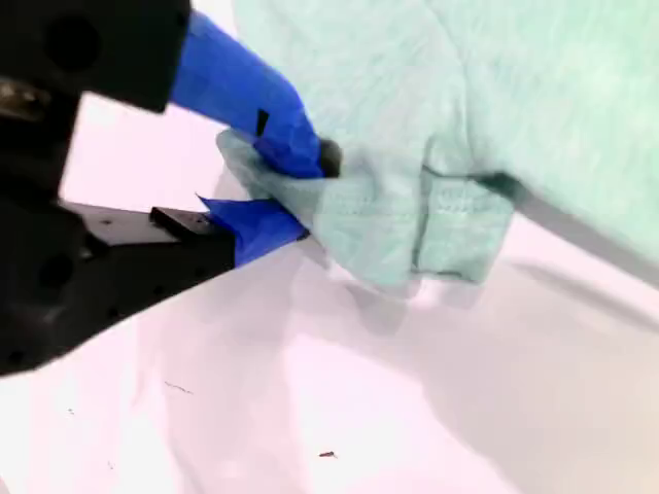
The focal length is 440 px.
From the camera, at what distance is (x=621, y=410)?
0.269 ft

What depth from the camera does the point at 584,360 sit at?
85mm
